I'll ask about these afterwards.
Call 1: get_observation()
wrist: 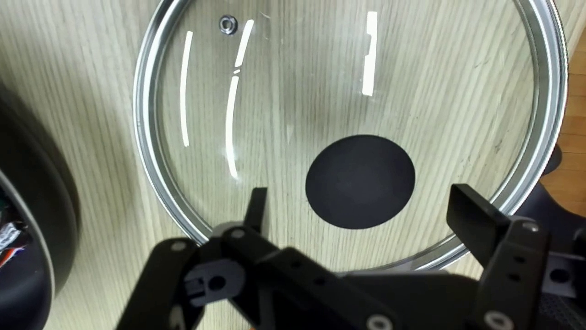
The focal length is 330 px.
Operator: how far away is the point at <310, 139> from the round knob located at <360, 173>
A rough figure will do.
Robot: approximately 72mm
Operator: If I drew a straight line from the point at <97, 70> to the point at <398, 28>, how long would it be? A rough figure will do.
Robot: approximately 191mm
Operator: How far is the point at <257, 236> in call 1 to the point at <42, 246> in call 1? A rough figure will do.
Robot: approximately 169mm
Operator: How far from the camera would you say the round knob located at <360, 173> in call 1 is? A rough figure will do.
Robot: approximately 173mm
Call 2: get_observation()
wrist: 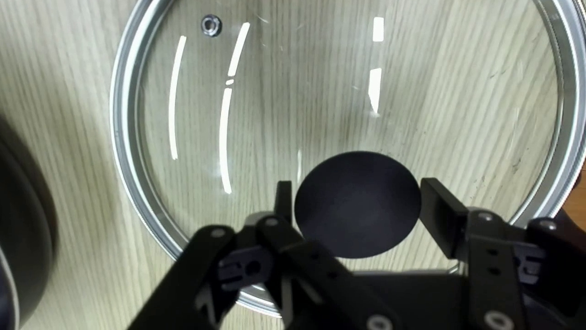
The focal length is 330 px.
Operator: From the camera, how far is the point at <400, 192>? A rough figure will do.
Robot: approximately 151mm
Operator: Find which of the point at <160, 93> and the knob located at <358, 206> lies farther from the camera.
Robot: the point at <160, 93>
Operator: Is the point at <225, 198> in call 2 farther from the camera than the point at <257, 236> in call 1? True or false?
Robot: true
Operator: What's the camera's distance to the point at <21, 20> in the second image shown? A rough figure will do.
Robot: approximately 185mm
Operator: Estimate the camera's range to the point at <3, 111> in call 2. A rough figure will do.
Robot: approximately 208mm
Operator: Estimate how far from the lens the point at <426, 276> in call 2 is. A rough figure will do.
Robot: approximately 93mm
